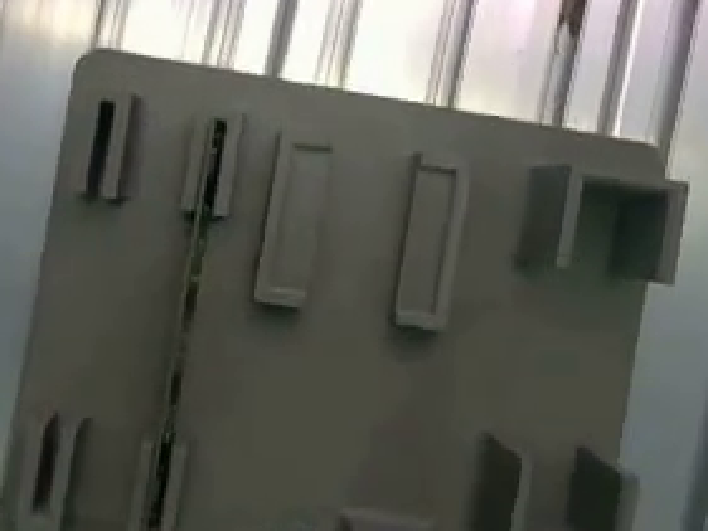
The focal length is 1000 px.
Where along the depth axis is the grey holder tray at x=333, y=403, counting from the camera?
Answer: 348 mm
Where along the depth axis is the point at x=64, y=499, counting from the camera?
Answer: 338 mm
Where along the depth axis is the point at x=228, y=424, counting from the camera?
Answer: 344 mm
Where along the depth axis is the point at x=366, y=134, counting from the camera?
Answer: 341 mm
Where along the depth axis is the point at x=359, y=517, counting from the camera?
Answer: 350 mm
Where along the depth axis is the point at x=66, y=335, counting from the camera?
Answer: 335 mm
